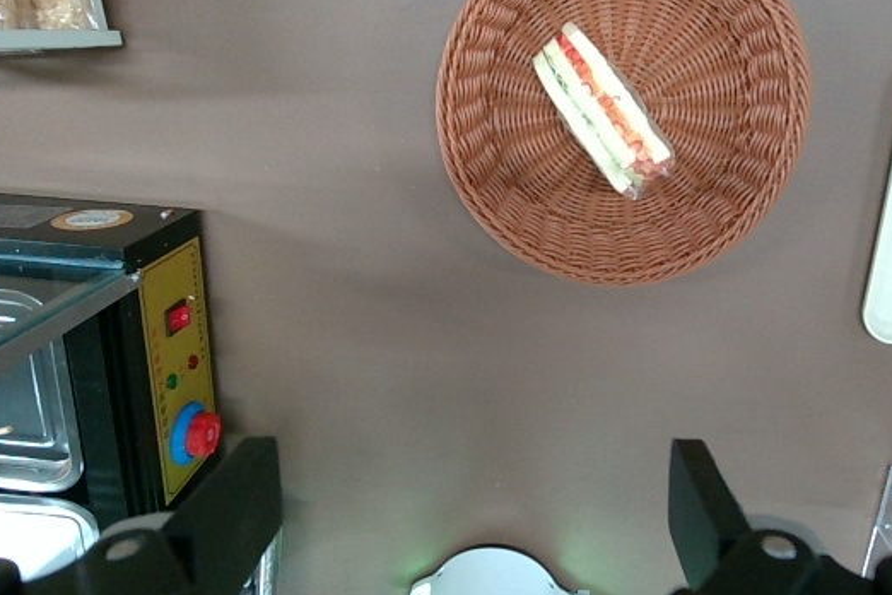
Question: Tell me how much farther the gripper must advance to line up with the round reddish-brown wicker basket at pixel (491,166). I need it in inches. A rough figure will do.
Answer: 17 inches

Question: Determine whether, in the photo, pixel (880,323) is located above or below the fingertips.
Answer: above

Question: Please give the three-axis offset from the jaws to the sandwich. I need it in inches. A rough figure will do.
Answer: right 3 inches, up 3 inches and forward 13 inches

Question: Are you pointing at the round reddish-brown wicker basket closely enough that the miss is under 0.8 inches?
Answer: no

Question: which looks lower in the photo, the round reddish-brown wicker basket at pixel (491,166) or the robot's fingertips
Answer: the robot's fingertips

